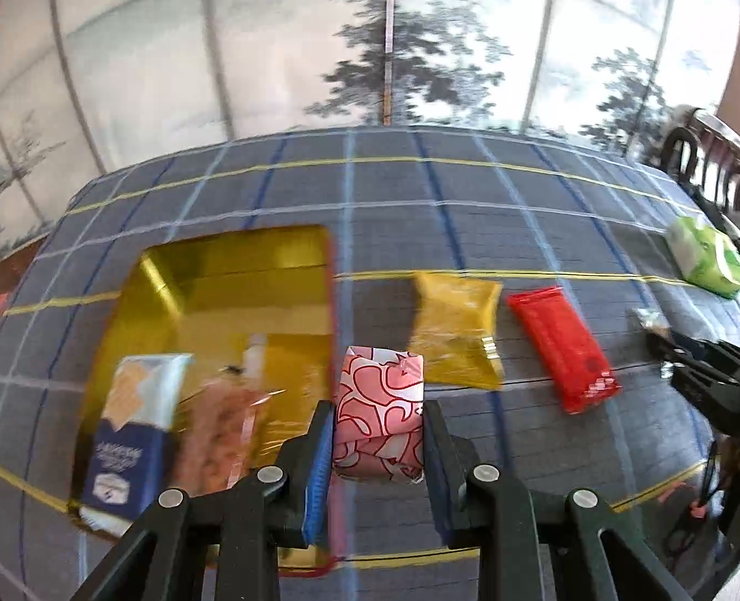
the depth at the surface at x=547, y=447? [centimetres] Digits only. 18.9
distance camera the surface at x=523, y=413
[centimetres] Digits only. 20.7
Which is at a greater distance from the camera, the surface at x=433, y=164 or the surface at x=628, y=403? surface at x=433, y=164
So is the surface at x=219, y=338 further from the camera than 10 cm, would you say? yes
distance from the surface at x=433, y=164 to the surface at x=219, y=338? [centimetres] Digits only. 34.2
